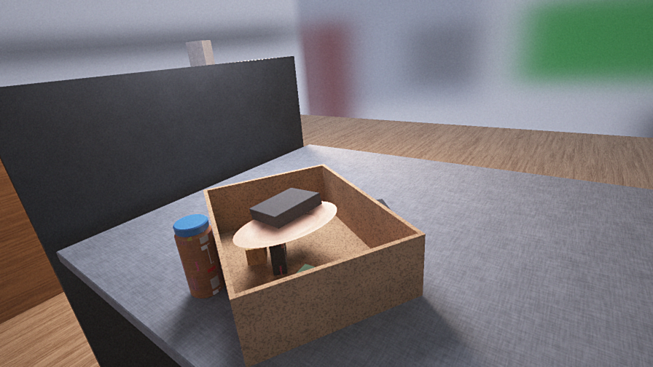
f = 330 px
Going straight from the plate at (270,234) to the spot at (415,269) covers 259 mm.
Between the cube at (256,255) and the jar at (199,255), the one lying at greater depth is the cube.
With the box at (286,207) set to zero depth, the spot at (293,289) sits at -184 mm.
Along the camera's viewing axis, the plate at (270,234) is 602 mm out.
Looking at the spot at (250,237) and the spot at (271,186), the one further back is the spot at (271,186).
